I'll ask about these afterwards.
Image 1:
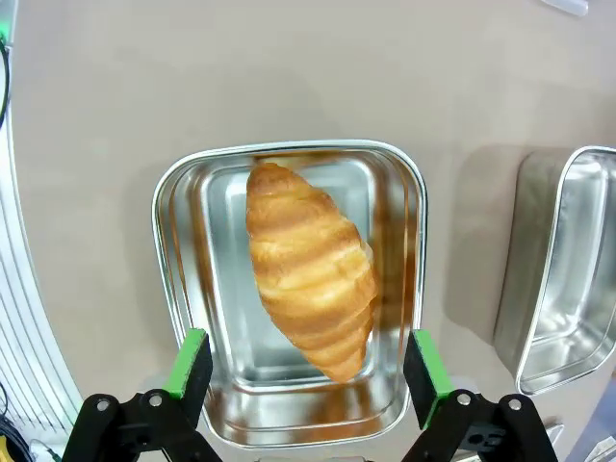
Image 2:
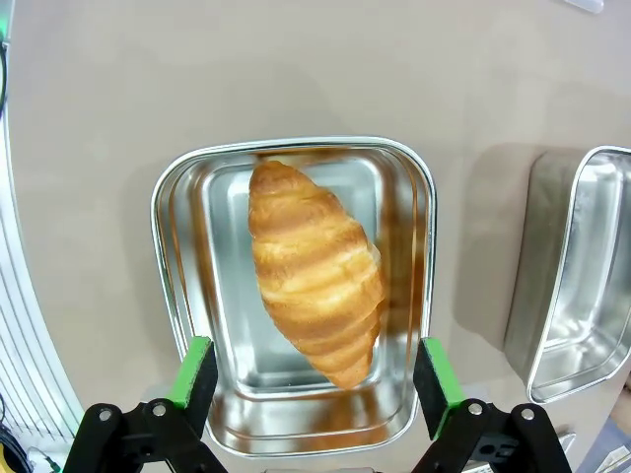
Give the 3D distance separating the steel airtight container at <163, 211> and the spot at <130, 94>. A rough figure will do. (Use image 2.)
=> about 9 cm
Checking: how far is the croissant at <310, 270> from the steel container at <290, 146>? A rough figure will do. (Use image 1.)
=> about 6 cm
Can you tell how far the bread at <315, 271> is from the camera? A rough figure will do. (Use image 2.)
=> about 17 cm
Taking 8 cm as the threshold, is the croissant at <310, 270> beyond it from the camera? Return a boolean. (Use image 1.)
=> true
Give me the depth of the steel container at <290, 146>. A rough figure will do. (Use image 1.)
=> about 15 cm
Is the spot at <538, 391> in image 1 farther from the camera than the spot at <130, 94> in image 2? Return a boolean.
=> true
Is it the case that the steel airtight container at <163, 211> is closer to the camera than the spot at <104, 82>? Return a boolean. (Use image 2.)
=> true
